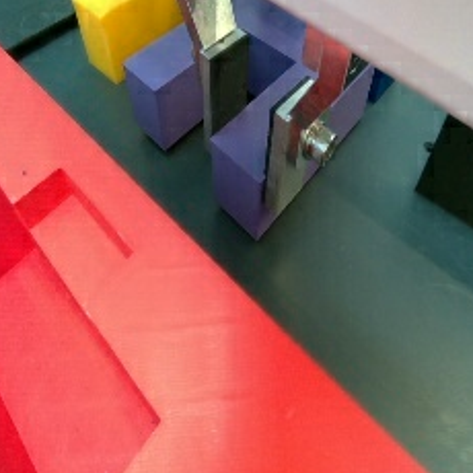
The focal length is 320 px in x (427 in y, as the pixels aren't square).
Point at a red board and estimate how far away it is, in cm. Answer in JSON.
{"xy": [239, 404], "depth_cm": 7.0}
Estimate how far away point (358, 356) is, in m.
0.129
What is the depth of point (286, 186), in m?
0.138
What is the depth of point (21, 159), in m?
0.111
